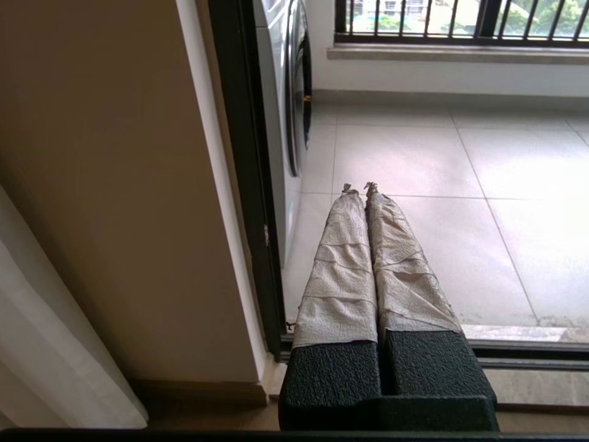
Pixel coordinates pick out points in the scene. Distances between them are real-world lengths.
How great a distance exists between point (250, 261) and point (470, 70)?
5.641 ft

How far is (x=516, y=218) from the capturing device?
53.20 inches

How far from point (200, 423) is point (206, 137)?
688 millimetres

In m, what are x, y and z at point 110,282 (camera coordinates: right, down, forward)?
(-0.280, 0.095, 0.633)

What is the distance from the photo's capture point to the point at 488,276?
1166mm

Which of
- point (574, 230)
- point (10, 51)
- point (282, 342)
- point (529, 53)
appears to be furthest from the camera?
point (529, 53)

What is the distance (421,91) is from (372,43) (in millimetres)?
344

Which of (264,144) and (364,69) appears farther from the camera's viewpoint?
(364,69)

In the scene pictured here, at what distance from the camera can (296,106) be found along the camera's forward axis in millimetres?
1066

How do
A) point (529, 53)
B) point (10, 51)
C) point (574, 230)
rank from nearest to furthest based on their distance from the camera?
point (10, 51)
point (574, 230)
point (529, 53)

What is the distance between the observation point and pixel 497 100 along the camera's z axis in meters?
1.968

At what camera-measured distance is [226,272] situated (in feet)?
1.992

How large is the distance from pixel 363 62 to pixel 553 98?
0.995m

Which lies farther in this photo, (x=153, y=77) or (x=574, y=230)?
(x=574, y=230)

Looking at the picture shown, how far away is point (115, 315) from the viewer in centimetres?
68.6

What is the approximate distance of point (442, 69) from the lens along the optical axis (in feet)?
6.262

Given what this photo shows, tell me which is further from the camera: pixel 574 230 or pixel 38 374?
pixel 574 230

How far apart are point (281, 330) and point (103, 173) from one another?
0.527 metres

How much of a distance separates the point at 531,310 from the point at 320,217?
2.386ft

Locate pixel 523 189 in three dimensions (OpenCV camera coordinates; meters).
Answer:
(0.881, -0.120, 1.467)

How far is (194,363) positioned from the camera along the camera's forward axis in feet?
2.564

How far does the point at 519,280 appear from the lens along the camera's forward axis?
1144mm

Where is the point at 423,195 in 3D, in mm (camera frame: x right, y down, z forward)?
(486, -96, 1477)
